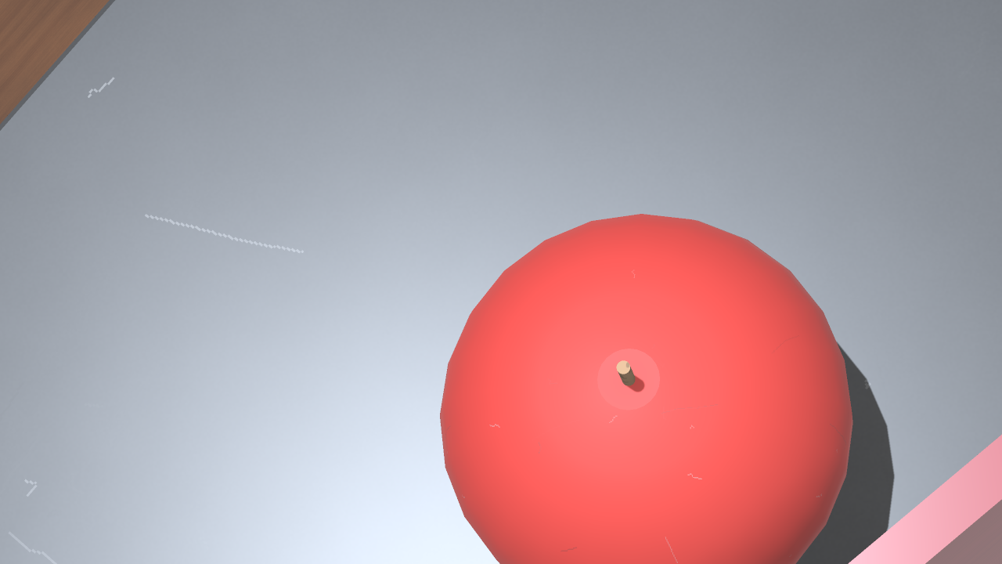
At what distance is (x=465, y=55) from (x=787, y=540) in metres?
0.14

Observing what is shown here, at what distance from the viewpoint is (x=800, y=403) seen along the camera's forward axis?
1.786 ft

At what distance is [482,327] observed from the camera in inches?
21.95

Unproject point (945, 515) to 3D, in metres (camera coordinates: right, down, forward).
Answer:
(0.058, 0.030, 0.378)

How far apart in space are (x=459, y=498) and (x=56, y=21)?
31.88 inches

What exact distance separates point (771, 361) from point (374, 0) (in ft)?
0.49

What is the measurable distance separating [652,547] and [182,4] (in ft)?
0.60

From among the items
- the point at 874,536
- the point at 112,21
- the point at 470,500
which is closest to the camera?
the point at 470,500

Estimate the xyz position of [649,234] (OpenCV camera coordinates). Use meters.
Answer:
(0.028, -0.009, 0.556)

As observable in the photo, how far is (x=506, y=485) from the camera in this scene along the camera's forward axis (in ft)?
1.79

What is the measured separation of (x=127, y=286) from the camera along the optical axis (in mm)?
634

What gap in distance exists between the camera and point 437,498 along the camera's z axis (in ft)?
2.01

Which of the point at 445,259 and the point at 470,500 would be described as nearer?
the point at 470,500

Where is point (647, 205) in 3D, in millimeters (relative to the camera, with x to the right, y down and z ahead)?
(31, -16, 622)

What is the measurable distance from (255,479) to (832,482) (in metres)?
0.13

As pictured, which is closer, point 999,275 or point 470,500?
point 470,500

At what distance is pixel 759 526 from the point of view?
1.783ft

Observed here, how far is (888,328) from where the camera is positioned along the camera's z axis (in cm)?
60.9

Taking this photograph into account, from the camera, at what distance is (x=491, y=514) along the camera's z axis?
55.4cm

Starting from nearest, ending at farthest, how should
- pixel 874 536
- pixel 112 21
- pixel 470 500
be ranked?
pixel 470 500 < pixel 874 536 < pixel 112 21

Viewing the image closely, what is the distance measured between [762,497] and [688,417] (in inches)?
0.84

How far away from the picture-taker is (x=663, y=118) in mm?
627
